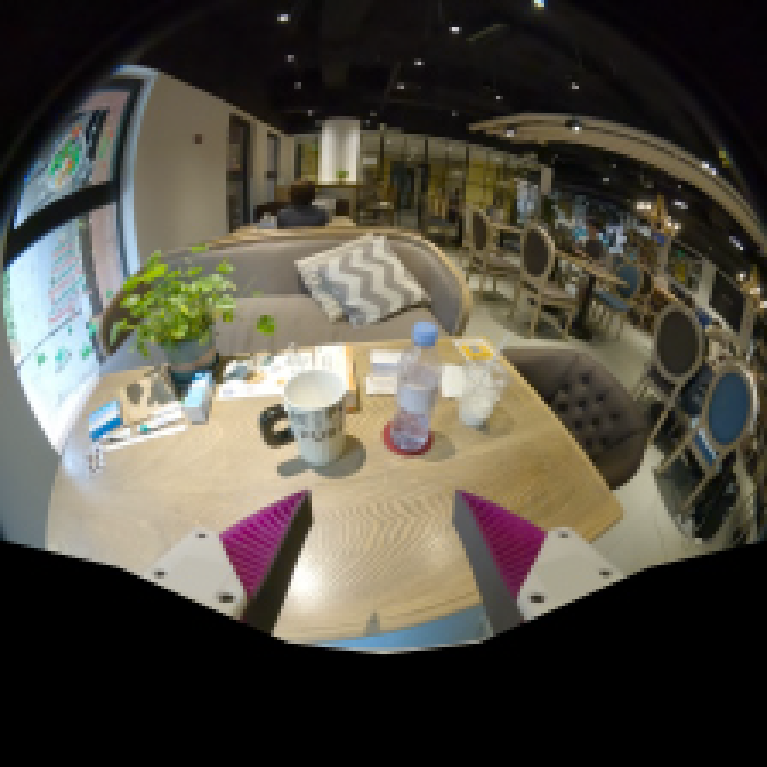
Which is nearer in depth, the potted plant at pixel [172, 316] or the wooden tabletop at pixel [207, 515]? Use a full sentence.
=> Looking at the potted plant at pixel [172, 316] and the wooden tabletop at pixel [207, 515], what sits nearer the lens is the wooden tabletop.
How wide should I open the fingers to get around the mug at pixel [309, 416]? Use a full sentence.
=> The estimated width of the mug at pixel [309, 416] is 11.5 cm.
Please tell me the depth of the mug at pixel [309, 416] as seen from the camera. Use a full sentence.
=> From where the picture was taken, the mug at pixel [309, 416] is about 37.8 cm away.
